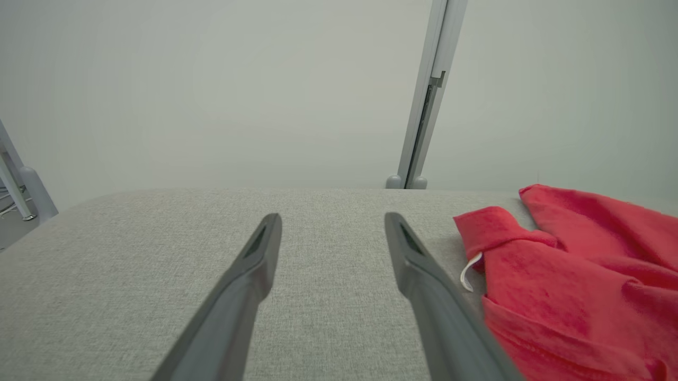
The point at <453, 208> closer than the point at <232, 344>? Nope
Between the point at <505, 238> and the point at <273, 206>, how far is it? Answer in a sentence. The point at <273, 206> and the point at <505, 238> are 0.242 m apart.
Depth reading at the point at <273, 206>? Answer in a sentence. The point at <273, 206> is at a depth of 0.320 m.
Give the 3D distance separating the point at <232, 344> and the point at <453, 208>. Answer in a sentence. As the crow flies, the point at <232, 344> to the point at <453, 208> is 0.329 m.
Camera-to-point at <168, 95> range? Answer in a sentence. From the viewpoint of this photo, the point at <168, 95> is 0.578 m away.
